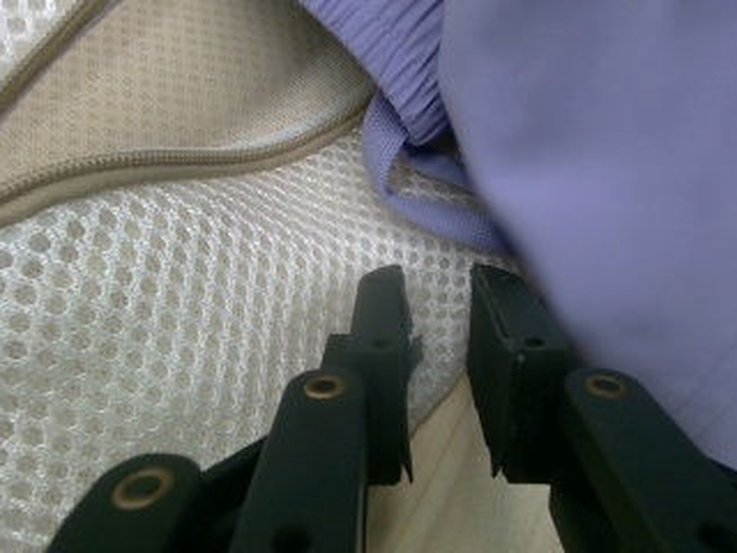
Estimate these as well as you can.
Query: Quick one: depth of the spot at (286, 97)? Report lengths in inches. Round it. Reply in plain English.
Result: From where the picture was taken, the spot at (286, 97) is about 5 inches away.
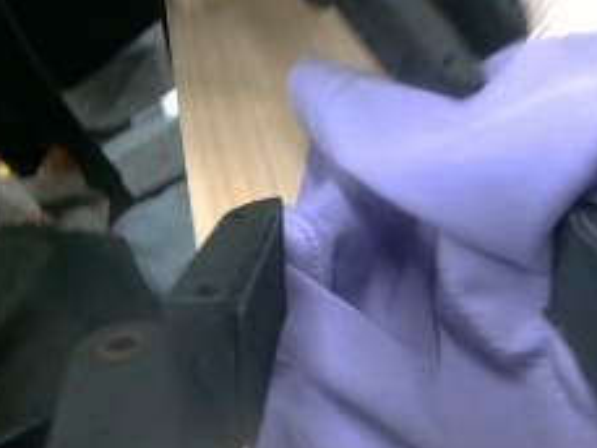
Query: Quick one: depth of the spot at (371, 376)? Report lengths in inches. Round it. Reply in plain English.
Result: From where the picture was taken, the spot at (371, 376) is about 4 inches away.
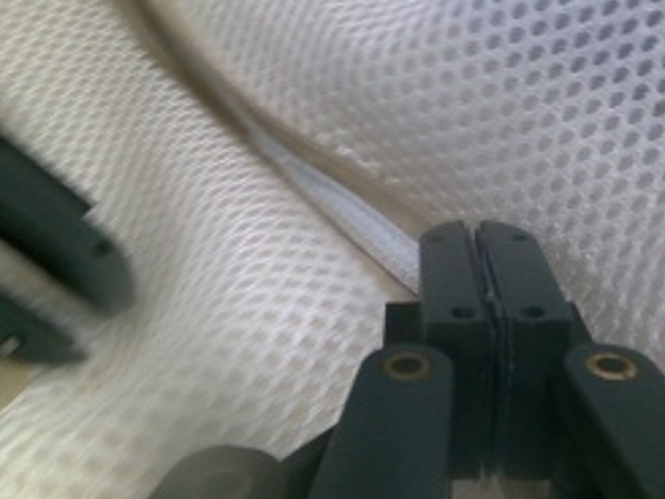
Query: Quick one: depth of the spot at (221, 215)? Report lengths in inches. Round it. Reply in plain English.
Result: From where the picture was taken, the spot at (221, 215) is about 5 inches away.
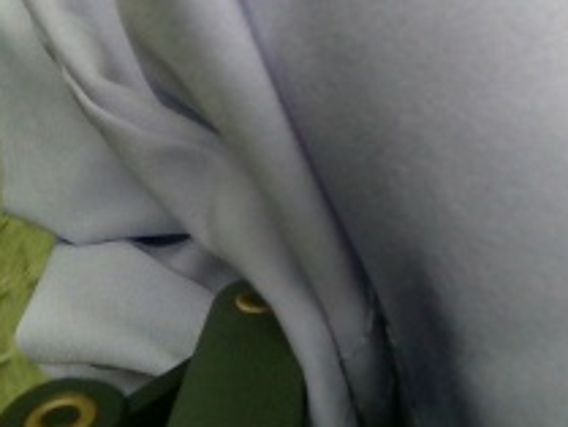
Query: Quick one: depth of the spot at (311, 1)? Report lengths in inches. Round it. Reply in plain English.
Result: From where the picture was taken, the spot at (311, 1) is about 2 inches away.
